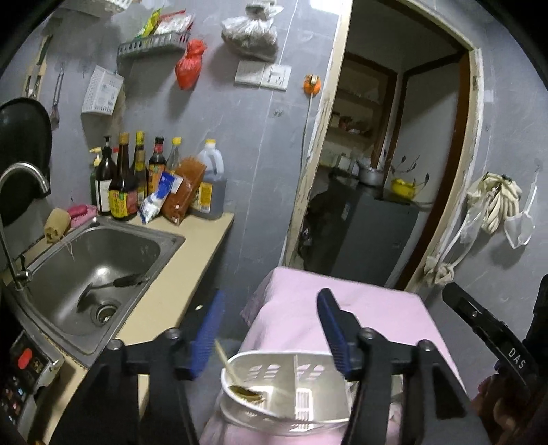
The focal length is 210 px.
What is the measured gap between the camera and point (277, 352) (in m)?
0.183

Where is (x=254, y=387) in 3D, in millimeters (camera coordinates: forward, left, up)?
(218, 20, -188)

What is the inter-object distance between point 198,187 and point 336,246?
93.8cm

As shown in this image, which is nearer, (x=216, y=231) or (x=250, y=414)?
(x=250, y=414)

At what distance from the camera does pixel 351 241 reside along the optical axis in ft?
3.848

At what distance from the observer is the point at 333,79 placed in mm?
530

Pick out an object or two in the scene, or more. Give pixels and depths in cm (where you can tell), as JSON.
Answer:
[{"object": "gold spoon", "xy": [245, 392]}, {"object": "doorway", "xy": [384, 171]}, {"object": "white slotted utensil holder", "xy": [284, 390]}, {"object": "beige counter", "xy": [178, 274], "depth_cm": 41.1}, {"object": "steel sink", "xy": [92, 270], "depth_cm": 47.3}, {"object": "pink-covered table", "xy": [383, 315], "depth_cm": 42.3}]

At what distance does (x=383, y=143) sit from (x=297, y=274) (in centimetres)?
179.4

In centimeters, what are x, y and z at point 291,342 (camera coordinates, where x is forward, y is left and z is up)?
(32.5, -3.5, -17.5)

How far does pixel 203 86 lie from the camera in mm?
542

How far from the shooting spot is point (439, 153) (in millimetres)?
936

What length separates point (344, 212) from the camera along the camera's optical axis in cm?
120.4

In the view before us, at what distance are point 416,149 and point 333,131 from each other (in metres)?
0.821

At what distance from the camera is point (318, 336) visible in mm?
342

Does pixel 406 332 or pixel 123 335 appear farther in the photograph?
pixel 406 332

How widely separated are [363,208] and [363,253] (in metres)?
0.296

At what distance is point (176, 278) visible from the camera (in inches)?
15.70

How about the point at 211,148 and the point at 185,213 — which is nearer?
the point at 211,148
